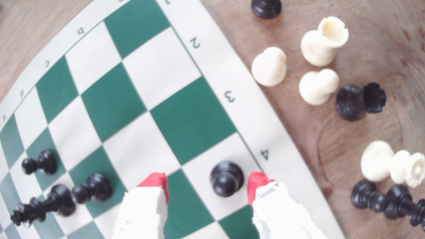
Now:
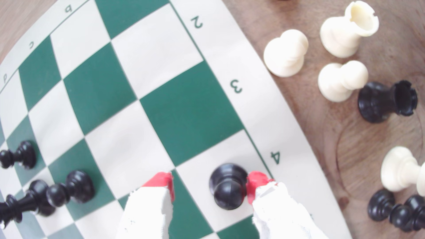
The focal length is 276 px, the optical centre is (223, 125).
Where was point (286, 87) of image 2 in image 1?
[272, 95]
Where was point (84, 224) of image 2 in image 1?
[103, 221]
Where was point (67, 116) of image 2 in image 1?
[85, 126]
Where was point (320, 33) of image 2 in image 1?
[301, 46]
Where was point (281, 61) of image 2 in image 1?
[265, 74]
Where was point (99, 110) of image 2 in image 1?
[114, 120]
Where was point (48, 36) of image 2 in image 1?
[63, 56]
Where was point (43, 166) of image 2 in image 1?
[64, 172]
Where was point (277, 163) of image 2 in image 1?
[266, 159]
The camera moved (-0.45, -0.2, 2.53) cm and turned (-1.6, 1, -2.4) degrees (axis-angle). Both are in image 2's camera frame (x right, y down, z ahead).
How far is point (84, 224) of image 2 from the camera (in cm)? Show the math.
Match in image 1: (103, 221)
Lens distortion: too large to triangulate
Estimated depth ≈ 12.8 cm
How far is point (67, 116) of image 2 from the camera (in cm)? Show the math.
Match in image 1: (85, 126)
Lens distortion: too large to triangulate
Estimated depth ≈ 12.8 cm
